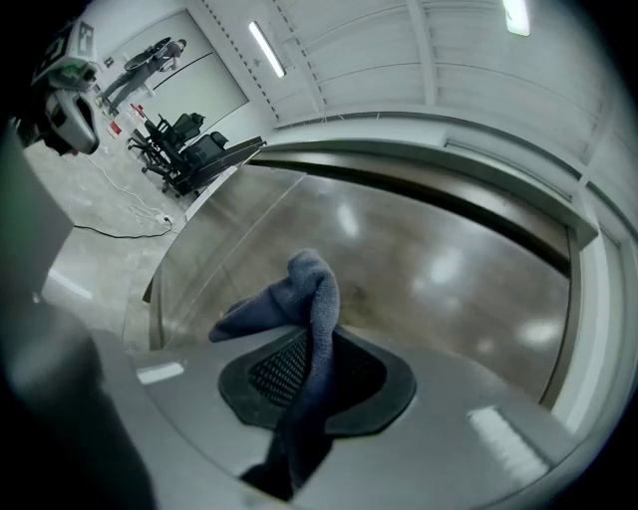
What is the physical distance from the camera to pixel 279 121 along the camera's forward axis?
3105 millimetres

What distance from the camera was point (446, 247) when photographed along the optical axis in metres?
0.100

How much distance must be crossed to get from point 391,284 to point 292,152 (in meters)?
0.360

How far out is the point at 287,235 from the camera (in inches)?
6.94

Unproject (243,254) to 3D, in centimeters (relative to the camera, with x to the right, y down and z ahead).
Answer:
(-10.9, 0.7, 19.4)

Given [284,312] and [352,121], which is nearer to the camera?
[284,312]

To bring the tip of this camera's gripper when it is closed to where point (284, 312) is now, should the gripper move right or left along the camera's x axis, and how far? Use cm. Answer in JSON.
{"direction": "left", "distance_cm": 2.1}

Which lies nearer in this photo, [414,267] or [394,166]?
[414,267]

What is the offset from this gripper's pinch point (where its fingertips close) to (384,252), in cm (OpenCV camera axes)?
(5.9, -5.0, 1.3)

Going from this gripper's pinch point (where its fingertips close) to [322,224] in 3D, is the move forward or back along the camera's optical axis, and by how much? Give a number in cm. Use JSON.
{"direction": "forward", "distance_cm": 5.7}

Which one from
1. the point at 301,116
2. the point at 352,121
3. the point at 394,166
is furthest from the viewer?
the point at 301,116

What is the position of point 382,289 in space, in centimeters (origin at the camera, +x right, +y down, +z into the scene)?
(4.5, 3.0, 10.6)

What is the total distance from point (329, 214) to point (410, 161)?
130 millimetres

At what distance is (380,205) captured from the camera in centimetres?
14.6

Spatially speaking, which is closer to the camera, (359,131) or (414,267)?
(414,267)

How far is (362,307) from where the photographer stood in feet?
0.345

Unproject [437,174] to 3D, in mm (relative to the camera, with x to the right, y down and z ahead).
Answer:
(132, -86, 137)

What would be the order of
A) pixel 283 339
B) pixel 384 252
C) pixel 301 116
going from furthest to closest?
pixel 301 116
pixel 384 252
pixel 283 339

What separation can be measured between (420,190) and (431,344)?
0.146 meters

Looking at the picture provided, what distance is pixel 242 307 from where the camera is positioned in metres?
0.111

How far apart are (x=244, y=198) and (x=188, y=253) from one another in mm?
192

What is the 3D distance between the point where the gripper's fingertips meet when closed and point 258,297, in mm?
47

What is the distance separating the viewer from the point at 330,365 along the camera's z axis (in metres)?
0.087

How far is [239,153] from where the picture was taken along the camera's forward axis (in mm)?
2118

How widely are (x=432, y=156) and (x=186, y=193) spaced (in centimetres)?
304.8

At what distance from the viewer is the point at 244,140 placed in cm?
211.8

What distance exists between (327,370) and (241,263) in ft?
0.531
